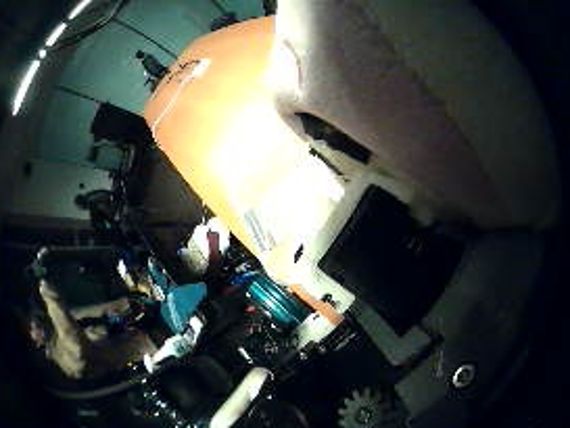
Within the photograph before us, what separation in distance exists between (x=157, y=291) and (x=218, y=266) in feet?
1.748

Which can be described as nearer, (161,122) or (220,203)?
(220,203)

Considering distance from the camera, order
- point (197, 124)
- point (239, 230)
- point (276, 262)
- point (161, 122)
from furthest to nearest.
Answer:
point (161, 122) > point (197, 124) > point (239, 230) > point (276, 262)

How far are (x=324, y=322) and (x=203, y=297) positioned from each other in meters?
0.449

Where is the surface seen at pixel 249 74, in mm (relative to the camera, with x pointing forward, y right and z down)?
(604, -165, -706)

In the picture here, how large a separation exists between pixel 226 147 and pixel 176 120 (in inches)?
24.02

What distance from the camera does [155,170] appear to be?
2.188m

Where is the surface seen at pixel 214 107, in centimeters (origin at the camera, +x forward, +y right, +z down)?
(66.6, -36.1, -55.8)

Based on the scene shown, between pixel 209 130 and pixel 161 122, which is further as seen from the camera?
pixel 161 122

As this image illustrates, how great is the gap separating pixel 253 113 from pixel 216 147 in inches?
8.76

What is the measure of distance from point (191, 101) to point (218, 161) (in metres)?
0.607

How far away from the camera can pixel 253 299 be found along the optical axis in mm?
560

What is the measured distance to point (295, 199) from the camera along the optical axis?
18.61 inches

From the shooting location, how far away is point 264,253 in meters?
0.330

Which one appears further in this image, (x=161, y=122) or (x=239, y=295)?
(x=161, y=122)

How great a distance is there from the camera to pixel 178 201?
186.3 centimetres

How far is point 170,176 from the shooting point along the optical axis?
78.25 inches

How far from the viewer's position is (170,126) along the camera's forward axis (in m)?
0.818

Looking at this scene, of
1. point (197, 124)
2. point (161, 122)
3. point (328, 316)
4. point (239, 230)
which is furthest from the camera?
point (161, 122)

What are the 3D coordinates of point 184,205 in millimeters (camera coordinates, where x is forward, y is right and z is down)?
(1810, -1305, -109)

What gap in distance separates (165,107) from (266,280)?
147.6cm

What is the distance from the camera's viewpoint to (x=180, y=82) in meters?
0.873

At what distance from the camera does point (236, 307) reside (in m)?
0.587
